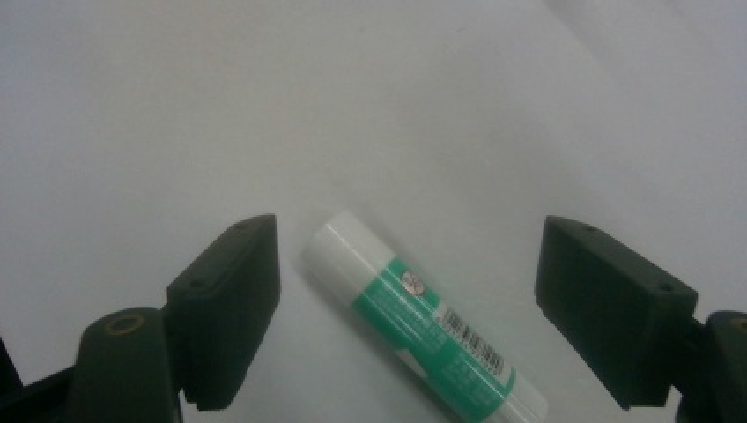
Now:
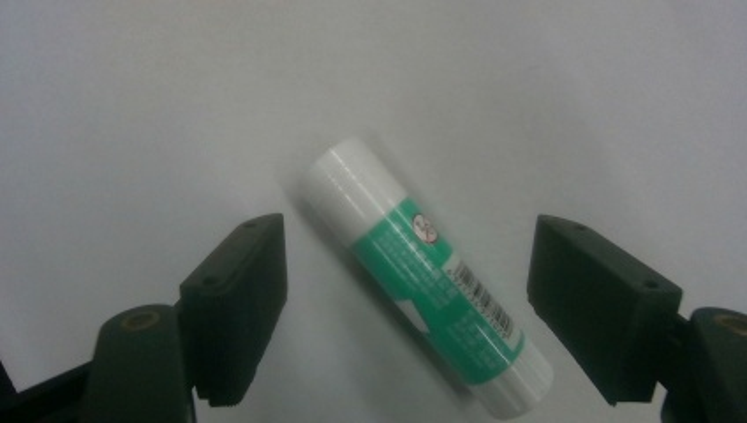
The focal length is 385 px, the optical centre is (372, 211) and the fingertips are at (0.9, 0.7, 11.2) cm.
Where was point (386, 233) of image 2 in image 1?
[379, 290]
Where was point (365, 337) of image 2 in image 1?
[372, 389]
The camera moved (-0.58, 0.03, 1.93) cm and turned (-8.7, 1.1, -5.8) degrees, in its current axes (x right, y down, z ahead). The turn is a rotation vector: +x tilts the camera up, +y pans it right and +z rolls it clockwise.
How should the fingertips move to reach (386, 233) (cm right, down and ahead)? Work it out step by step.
Match in image 1: (379, 290)
Lens distortion: small
Corrected for the turn = (379, 290) rotated by (8.7, -1.1, 5.8) degrees = (367, 230)
Parallax in x = 367 − 386 = -19 px
Pixels from centre = 367 − 372 = -5 px
Depth = (focal length × move right − pixels from centre × move ahead) / parallax = (385 × (-0.58) − (-5) × 1.93) / (-19) = (-223.3 − (-9.65)) / (-19) = -213.65 / (-19) = 11.2 cm
Right of the camera = (x − centre x) × depth / focal length = (386 − 372) × 11.2 / 385 = 0.4 cm
Down from the camera = (y − centre y) × depth / focal length = (233 − 211) × 11.2 / 385 = 0.6 cm
From the fingertips = (right, down, depth) − fingertips = (0.4, 0.6, 11.2) − (0.9, 0.7, 11.2) = (-0.5, -0.1, 0.0) cm
Would closing now pinch that exact spot? yes
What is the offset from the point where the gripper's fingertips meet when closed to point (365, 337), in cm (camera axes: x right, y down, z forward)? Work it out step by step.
Match in image 1: (372, 389)
Lens distortion: small
Corrected for the turn = (372, 389) rotated by (8.7, -1.1, 5.8) degrees = (351, 321)
Parallax in y = 321 − 337 = -16 px
Pixels from centre = 321 − 211 = 110 px
Depth = (focal length × move down − pixels from centre × move ahead) / parallax = (385 × 0.03 − 110 × 1.93) / (-16) = (11.55 − 212.3) / (-16) = -200.75 / (-16) = 12.5 cm
Right of the camera = (x − centre x) × depth / focal length = (365 − 372) × 12.5 / 385 = -0.2 cm
Down from the camera = (y − centre y) × depth / focal length = (337 − 211) × 12.5 / 385 = 4.1 cm
From the fingertips = (right, down, depth) − fingertips = (-0.2, 4.1, 12.5) − (0.9, 0.7, 11.2) = (-1.1, 3.4, 1.3) cm
Would closing now pinch that exact spot? no
